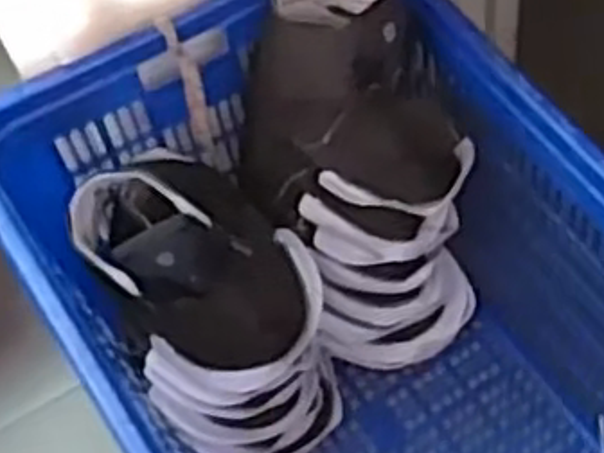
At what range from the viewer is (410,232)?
124.8 cm

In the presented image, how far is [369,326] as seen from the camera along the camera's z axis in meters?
1.321

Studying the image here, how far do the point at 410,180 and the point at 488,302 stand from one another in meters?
0.249

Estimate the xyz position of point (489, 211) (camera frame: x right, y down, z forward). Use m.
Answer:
(0.219, -0.018, 1.274)

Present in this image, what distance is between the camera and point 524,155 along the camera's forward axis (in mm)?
1145

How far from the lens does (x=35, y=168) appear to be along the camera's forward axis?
1.189 metres

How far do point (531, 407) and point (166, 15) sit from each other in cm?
61.5

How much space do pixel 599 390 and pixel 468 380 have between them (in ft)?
0.609

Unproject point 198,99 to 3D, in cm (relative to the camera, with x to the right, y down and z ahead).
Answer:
(-11.2, -14.0, 125.9)

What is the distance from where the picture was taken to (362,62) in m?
1.121

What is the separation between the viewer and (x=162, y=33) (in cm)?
119.7

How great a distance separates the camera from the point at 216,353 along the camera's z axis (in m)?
1.200

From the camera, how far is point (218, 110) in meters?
1.281

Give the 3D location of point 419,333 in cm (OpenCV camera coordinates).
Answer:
(14.4, 13.1, 134.1)

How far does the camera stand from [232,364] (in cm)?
120.7

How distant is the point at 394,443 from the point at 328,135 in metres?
0.388
